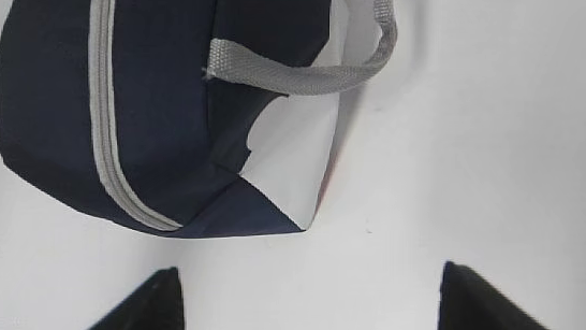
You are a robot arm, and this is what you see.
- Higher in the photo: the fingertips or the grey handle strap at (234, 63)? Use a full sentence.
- The grey handle strap at (234, 63) is higher in the photo.
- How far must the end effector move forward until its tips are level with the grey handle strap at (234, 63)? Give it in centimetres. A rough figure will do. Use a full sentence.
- Looking down the gripper's axis, the fingertips are behind the grey handle strap at (234, 63) by 16 cm.
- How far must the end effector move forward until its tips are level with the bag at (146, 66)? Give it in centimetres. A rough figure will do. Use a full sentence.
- Looking down the gripper's axis, the fingertips are behind the bag at (146, 66) by 16 cm.
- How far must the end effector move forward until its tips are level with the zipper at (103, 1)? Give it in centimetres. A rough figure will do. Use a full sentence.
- Looking down the gripper's axis, the fingertips are behind the zipper at (103, 1) by 18 cm.
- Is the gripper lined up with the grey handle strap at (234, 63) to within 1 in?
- no
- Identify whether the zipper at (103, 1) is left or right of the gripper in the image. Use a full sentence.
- With the gripper as reference, the zipper at (103, 1) sits to the left.
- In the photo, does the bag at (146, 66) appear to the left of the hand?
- yes
